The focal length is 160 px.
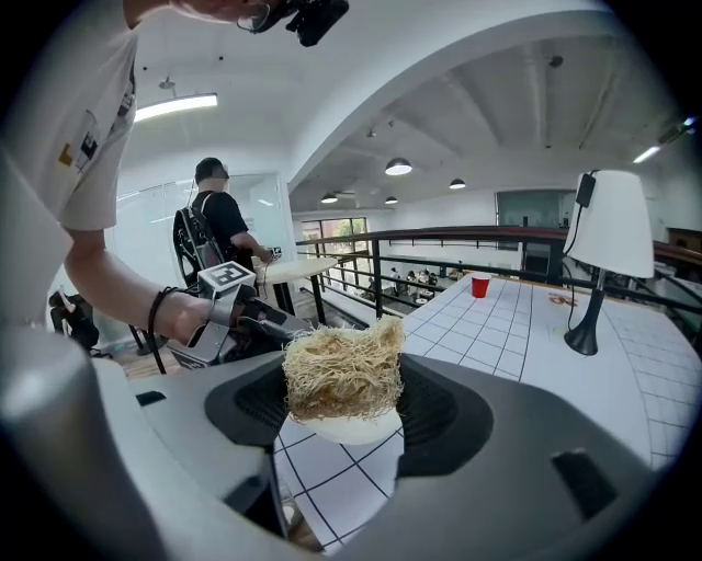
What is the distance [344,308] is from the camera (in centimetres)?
208.4

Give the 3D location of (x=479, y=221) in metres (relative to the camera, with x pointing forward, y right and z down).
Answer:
(5.059, 4.930, -2.018)

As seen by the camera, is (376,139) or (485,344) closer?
(485,344)

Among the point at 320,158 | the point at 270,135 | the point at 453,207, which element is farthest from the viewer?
the point at 453,207

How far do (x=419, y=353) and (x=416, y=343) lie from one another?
3.4cm

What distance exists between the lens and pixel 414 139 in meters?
3.64

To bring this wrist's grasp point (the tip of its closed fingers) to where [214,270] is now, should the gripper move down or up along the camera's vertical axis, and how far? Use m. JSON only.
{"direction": "up", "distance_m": 0.062}

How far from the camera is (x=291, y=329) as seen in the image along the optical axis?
20.5 cm

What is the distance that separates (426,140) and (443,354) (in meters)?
5.59

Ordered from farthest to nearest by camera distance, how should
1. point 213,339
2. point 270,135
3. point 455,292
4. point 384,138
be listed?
1. point 384,138
2. point 270,135
3. point 455,292
4. point 213,339

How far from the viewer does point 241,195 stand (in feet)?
8.66

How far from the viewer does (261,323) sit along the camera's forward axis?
194 mm

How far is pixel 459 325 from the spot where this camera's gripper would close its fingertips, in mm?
413

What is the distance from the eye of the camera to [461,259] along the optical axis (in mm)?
6039

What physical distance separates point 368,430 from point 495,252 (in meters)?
7.18

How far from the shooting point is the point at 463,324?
0.38 meters

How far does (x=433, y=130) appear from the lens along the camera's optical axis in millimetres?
3162

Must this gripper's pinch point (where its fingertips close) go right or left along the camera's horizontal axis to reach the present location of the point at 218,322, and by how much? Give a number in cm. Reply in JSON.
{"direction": "left", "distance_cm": 14.9}

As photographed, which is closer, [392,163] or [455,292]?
[455,292]

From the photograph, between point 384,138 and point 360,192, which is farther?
point 360,192

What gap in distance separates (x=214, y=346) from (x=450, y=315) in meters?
0.54

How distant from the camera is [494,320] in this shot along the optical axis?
362 mm

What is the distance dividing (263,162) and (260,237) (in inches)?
57.16

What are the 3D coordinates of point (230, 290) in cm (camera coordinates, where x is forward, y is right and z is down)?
(19.4, -15.4, 2.0)

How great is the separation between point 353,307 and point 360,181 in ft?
19.13

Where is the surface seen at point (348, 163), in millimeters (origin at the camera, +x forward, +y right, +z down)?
(5007, 32, -3810)

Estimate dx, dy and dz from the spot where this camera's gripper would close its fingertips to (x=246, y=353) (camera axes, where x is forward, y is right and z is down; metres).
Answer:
(0.084, -0.128, 0.051)
